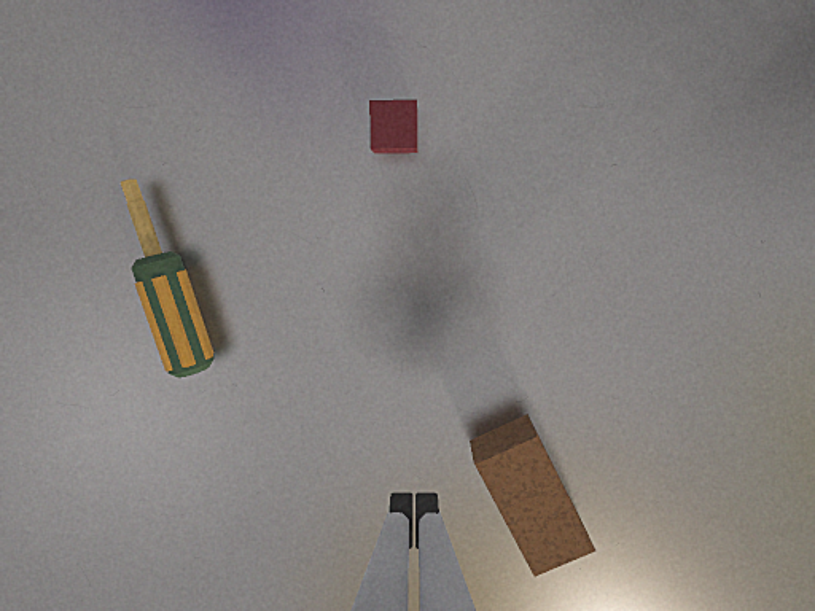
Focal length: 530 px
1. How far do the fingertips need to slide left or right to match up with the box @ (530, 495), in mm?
54mm right.
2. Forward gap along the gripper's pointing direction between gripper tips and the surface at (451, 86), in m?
0.081m.
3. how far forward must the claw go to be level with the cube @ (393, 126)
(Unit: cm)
6.3cm.
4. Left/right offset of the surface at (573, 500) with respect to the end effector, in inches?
3.3in right.
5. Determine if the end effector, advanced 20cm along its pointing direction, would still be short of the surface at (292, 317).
No.
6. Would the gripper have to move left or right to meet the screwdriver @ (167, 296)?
Left.
